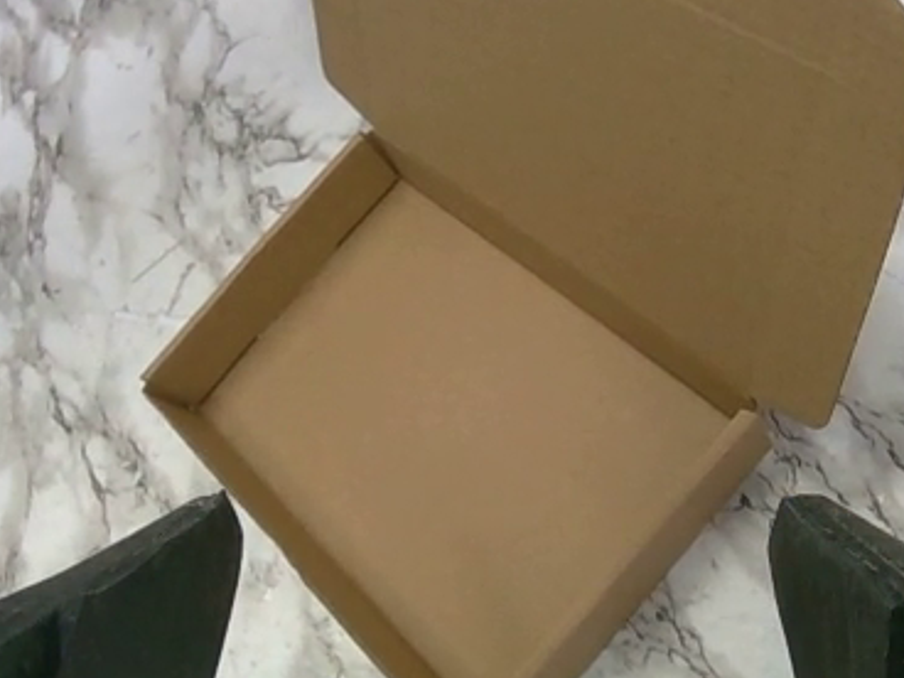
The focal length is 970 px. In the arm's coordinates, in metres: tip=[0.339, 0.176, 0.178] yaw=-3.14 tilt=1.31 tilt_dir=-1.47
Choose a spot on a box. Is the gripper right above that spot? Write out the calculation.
Box: pixel (637, 77)
Going straight down, the gripper lands at: (715, 658)
Error right in the image ≈ 0.011 m, after correcting for the viewing angle (in raw pixels, the point is left of the landing spot)
Error up in the image ≈ 0.135 m
Image right, in the arm's axes = (cos(yaw), sin(yaw)) = (cos(-3.14), sin(-3.14)) = (-1.000, -0.002)
Image up, in the arm's axes = (-sin(yaw), cos(yaw)) = (0.002, -1.000)
Move = error right × image right + error up × image up = 0.011 × (-1.000, -0.002) + 0.135 × (0.002, -1.000) = (-0.011, -0.135) m
Goal = tip + move = (0.339, 0.176) + (-0.011, -0.135) = (0.328, 0.041) m
Distance to move = √((-0.011)² + (-0.135)²) = 0.135 m
Lined up (within 0.02 m)? 0.135 ≥ 0.02, so no
